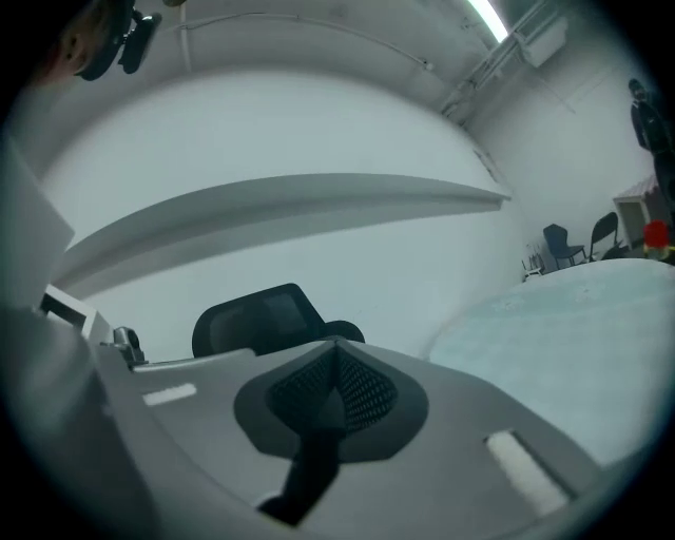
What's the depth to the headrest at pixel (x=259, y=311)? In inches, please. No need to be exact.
16 in.
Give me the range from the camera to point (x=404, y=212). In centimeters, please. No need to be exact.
81 cm.
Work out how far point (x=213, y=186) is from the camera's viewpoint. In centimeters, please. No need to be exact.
36 cm.
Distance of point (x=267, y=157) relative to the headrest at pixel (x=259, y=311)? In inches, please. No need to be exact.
19 in.
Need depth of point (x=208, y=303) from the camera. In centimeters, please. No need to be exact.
40 cm.
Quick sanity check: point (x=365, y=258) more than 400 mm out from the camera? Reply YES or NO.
YES.
